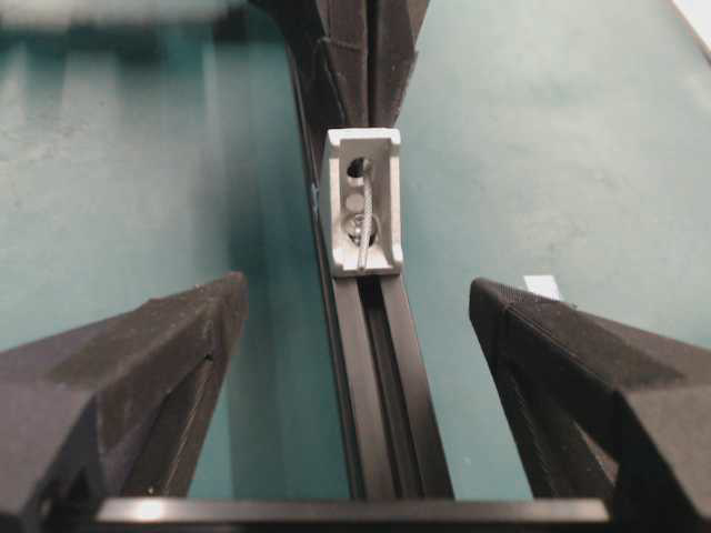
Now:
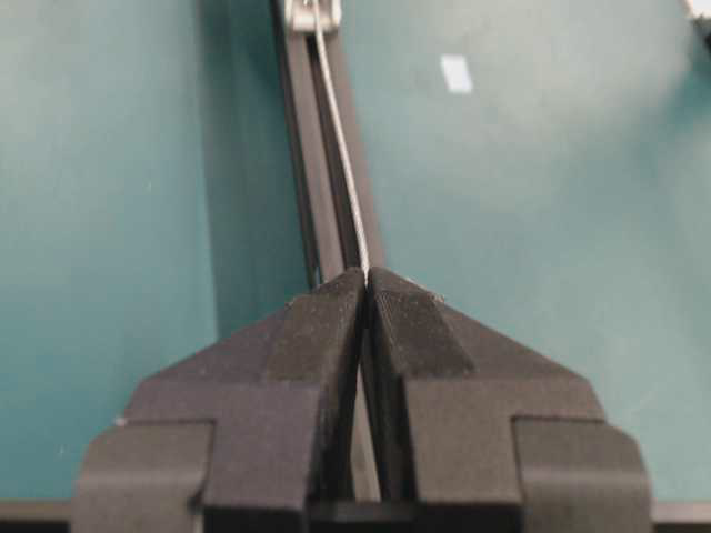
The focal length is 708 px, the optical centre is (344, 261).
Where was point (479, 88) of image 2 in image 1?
hidden
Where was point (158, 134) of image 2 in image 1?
hidden
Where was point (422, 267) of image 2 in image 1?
out of view
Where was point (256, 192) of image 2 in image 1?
[298, 482]
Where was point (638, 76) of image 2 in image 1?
out of view
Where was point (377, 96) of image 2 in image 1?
[449, 332]
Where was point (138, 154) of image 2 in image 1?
hidden
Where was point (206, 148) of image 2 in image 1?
[234, 421]
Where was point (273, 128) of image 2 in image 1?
[320, 386]
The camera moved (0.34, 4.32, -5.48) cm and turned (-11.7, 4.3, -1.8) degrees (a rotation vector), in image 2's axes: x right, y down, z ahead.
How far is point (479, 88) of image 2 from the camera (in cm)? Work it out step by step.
Match in image 1: hidden, so can't triangulate
Estimated depth ≈ 29.6 cm
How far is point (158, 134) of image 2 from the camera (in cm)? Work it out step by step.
Match in image 1: hidden, so can't triangulate
Estimated depth ≈ 25.1 cm
